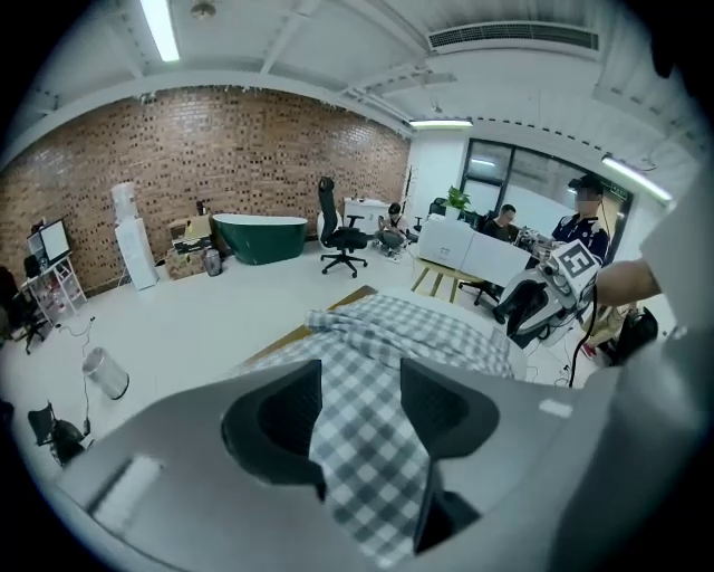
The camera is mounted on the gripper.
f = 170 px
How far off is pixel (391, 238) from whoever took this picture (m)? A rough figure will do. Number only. 2.9
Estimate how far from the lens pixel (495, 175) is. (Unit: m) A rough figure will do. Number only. 2.7
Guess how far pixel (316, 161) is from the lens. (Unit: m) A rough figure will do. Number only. 2.4
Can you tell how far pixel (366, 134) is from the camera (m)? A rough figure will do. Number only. 2.7
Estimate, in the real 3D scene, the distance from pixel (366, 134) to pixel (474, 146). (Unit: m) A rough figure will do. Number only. 2.4
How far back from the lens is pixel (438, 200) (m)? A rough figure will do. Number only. 3.4
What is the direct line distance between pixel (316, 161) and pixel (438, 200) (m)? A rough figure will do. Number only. 2.6
